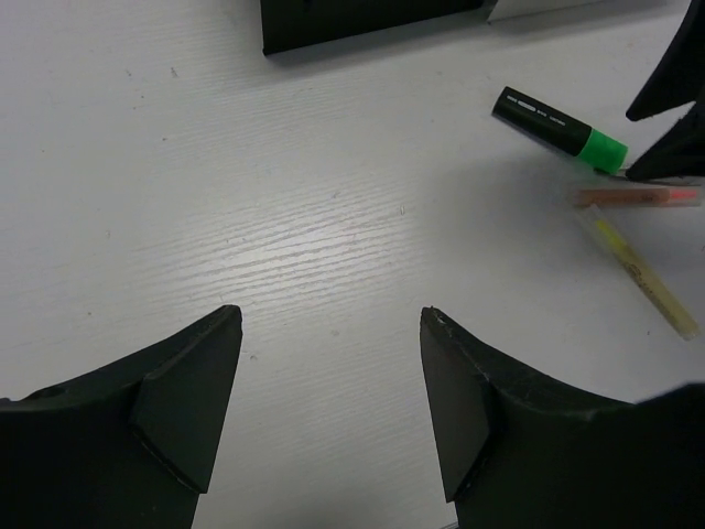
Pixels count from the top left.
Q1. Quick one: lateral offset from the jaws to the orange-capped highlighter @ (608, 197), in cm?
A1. Close to 20.3 cm right.

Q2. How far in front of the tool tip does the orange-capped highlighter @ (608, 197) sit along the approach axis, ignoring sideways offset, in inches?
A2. 6.5 in along the approach axis.

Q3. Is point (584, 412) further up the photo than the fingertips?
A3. No.

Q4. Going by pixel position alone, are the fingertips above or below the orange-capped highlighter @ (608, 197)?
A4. The fingertips appear below the orange-capped highlighter @ (608, 197) in the image.

